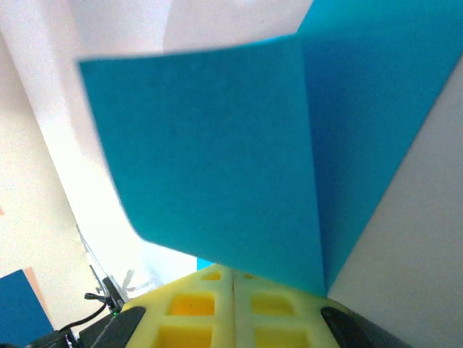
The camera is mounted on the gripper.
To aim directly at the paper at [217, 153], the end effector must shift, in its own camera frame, up.
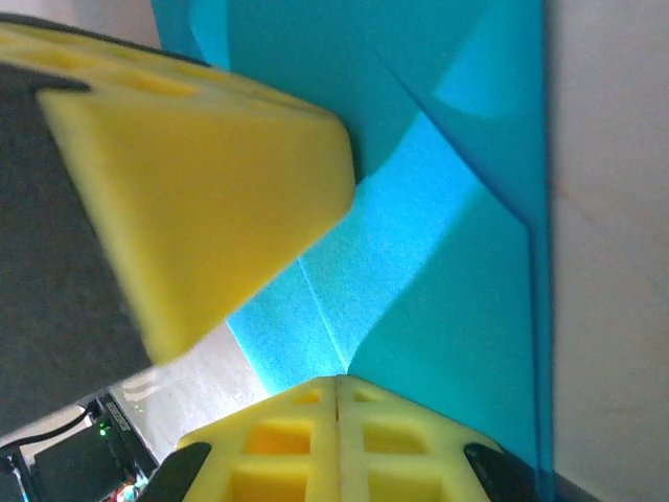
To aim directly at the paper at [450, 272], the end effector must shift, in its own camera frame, up.
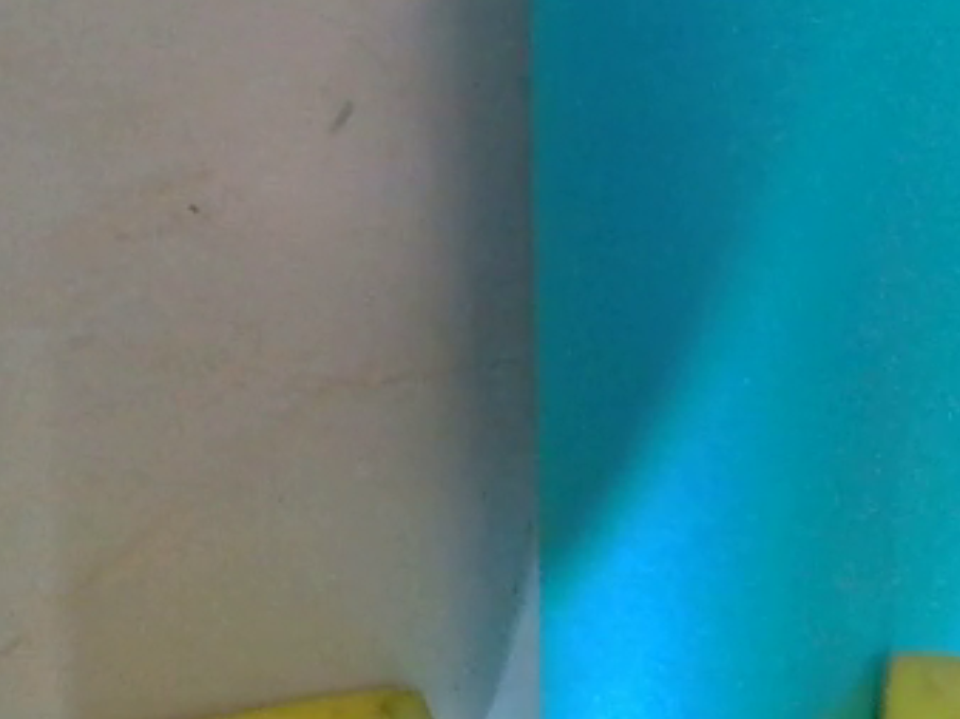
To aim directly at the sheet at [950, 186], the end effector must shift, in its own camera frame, up.
